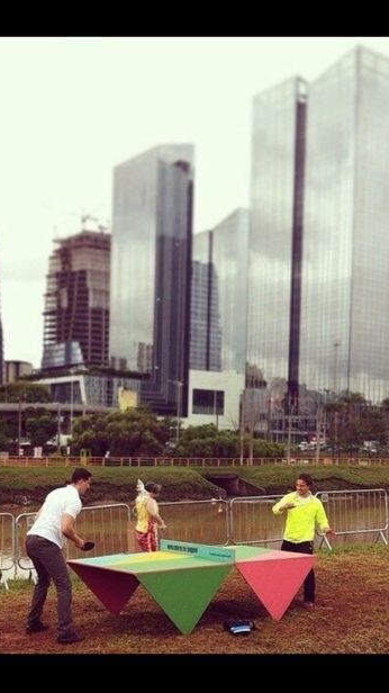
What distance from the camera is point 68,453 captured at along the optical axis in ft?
97.4

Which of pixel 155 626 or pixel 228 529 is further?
pixel 228 529

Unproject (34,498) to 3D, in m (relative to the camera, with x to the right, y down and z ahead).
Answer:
(-4.60, 4.37, 24.74)

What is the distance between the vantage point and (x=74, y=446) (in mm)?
30028

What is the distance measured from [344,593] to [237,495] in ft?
49.8

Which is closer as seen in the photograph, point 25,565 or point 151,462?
point 25,565

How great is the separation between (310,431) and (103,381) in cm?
2725

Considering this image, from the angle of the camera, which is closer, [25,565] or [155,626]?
[155,626]

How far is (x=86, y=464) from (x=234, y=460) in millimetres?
5193

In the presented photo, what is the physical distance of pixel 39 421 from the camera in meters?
34.6

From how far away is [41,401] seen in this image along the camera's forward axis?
53500 mm

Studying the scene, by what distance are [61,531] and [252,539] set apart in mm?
8358

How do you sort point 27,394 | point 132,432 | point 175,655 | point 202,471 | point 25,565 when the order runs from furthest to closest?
point 27,394, point 132,432, point 202,471, point 25,565, point 175,655

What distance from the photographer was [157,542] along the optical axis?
942 centimetres

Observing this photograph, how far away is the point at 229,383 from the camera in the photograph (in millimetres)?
75416

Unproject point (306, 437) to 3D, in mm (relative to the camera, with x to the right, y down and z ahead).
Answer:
(5910, 4785, 45423)

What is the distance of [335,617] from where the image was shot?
26.6 feet

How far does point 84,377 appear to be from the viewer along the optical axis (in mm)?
70964

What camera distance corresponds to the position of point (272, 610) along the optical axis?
7.67 meters

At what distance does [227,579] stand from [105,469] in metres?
15.2

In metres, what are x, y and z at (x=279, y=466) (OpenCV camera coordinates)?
(2.63, 3.71, 26.67)

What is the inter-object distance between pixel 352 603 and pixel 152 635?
247 cm

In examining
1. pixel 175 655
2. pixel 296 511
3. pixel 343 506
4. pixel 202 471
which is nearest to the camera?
pixel 175 655
